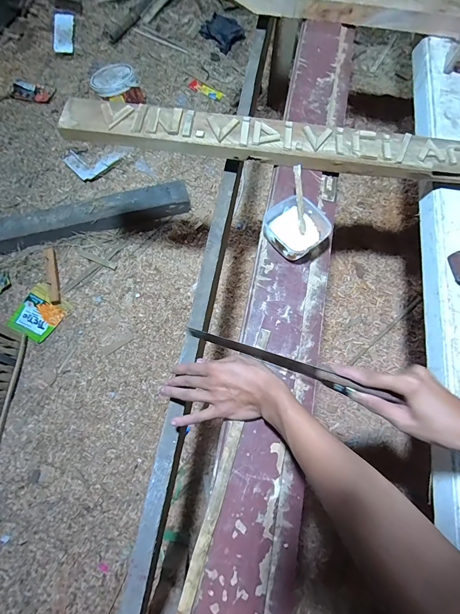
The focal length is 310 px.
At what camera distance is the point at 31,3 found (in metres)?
1.53

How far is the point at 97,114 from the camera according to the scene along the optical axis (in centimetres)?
59.4

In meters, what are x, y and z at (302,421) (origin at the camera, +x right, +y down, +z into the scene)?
(0.083, 0.130, 0.357)

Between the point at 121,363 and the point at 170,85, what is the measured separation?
131.7cm

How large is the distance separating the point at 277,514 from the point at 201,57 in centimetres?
190.3

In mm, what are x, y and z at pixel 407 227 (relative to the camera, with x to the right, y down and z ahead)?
(593, -265, 1043)

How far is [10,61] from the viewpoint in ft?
4.95

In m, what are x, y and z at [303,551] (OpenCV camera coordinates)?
(0.191, 0.637, 0.812)

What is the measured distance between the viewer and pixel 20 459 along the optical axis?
94.7 cm

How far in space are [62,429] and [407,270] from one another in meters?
1.19

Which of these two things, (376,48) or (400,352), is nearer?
(400,352)

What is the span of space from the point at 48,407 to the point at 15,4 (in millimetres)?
1880

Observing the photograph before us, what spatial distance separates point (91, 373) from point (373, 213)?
1.09 metres

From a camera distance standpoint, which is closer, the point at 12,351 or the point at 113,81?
the point at 12,351

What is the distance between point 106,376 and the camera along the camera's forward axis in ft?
3.43

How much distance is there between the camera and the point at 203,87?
1472 mm

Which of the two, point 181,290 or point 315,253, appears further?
point 181,290

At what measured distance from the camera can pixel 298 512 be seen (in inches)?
16.72

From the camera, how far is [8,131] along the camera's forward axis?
4.570 ft

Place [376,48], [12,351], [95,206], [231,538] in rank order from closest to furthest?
[231,538]
[12,351]
[95,206]
[376,48]

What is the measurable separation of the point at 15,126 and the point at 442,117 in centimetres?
164.6

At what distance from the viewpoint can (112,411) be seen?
1008mm

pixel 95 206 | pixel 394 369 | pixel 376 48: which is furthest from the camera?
pixel 376 48
